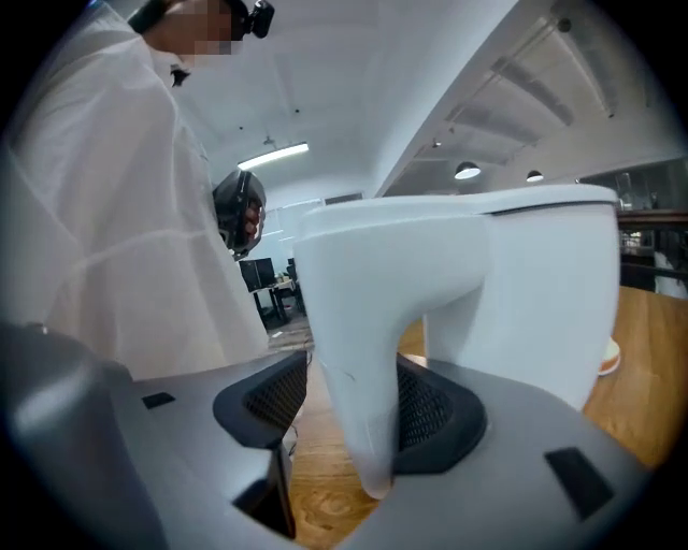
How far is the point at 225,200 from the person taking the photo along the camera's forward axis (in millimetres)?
205

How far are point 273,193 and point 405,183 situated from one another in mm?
4088

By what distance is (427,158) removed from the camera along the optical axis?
12.005 ft

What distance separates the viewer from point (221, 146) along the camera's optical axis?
2240 millimetres

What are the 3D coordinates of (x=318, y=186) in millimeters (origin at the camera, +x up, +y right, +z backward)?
(1986, -586, -3414)

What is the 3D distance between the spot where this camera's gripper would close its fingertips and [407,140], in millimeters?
2303

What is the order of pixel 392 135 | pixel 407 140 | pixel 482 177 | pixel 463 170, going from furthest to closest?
pixel 482 177, pixel 463 170, pixel 392 135, pixel 407 140

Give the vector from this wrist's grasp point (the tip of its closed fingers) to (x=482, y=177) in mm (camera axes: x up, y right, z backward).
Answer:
(3637, 5145, -4351)

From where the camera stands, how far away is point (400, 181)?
4.620 metres

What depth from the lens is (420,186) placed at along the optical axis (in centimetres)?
501.6

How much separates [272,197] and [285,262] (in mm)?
1575

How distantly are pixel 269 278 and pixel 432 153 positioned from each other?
499.8 centimetres

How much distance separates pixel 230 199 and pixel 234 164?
4266 mm

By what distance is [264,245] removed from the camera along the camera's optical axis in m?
3.548

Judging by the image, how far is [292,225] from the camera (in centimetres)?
349.8

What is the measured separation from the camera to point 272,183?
3.342 metres

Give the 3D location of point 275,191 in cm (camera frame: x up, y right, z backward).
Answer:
(190.5, -159.8, -338.4)

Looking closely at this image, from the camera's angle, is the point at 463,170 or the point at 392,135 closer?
the point at 392,135

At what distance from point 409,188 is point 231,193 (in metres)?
6.157

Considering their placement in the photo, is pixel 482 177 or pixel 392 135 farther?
pixel 482 177

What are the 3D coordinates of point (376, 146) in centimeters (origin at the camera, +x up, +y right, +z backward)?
(233.1, 59.1, -250.8)

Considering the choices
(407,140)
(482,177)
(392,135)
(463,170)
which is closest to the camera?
(407,140)

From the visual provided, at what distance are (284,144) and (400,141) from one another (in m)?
2.464

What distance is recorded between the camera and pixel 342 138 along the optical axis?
2934 millimetres
